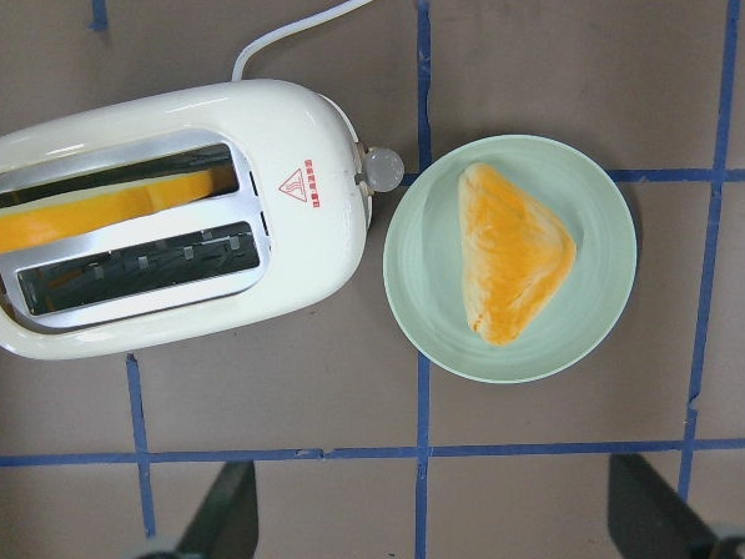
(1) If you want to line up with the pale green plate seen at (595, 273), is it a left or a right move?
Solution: right
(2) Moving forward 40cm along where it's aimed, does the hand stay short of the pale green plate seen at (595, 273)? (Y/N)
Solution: N
